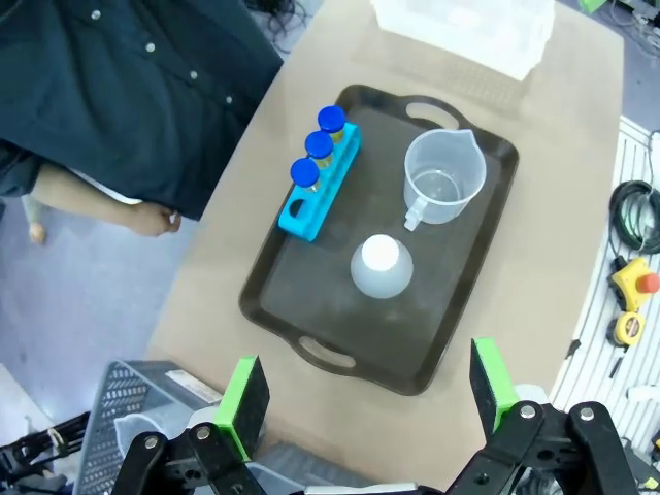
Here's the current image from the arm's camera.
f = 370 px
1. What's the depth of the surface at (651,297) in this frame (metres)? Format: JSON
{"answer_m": 0.556}
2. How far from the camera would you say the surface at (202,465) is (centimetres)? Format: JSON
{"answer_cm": 8.5}
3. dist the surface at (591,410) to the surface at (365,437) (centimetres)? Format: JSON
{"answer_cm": 46.2}
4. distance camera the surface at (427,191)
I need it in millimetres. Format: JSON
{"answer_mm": 524}
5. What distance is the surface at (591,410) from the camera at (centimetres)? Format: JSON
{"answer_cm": 8.1}
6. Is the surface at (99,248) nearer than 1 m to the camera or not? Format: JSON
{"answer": false}
